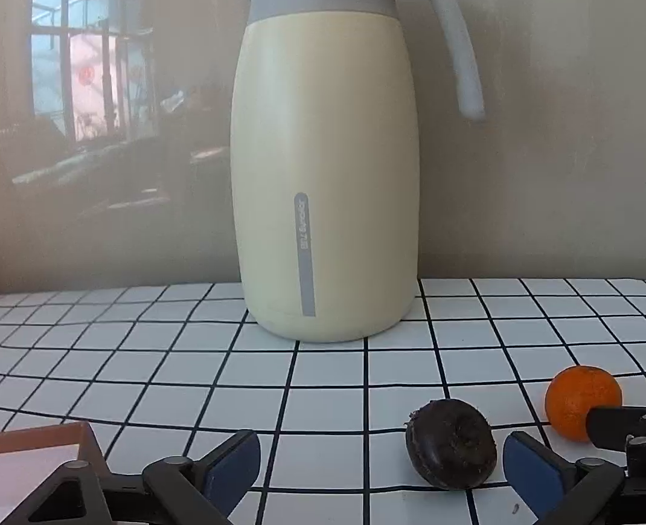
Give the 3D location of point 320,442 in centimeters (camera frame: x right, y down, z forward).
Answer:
(-0.3, 9.0, 21.6)

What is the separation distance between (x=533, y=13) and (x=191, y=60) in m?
0.31

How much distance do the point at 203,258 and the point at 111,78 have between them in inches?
8.28

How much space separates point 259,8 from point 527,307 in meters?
0.30

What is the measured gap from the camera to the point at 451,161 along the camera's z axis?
38.6cm

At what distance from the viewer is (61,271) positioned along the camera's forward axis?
1.528 feet

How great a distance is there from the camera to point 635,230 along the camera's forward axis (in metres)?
0.38

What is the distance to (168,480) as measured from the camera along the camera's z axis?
0.08m

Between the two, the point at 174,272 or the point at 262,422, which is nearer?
the point at 262,422

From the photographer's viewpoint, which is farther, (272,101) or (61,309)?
(61,309)

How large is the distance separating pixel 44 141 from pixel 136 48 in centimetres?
14.6

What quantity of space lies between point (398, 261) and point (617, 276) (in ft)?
0.89

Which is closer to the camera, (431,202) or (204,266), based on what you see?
(431,202)

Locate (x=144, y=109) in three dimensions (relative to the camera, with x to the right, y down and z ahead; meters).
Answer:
(-0.174, -0.151, 0.398)

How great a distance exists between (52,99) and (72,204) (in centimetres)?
11.9

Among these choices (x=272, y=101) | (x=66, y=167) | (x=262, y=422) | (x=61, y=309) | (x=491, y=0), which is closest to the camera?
(x=262, y=422)

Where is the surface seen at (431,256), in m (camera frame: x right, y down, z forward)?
(0.102, -0.007, 0.417)

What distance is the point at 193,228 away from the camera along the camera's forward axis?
1.421ft

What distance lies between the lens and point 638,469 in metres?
0.09

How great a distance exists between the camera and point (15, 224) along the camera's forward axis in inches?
17.80

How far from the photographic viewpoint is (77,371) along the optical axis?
11.37 inches

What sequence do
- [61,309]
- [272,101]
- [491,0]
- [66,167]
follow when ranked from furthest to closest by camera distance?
[66,167]
[61,309]
[491,0]
[272,101]

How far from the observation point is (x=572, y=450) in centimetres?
18.8
